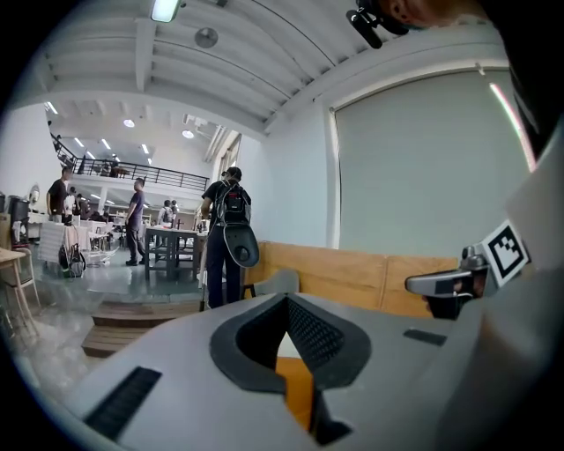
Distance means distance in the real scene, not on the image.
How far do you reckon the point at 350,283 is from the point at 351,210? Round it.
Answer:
61 cm
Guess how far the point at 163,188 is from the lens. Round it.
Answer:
441 cm
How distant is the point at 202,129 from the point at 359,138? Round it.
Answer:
630 cm
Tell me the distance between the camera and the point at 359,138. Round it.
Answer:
102 cm
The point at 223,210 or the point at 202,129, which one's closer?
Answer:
the point at 223,210
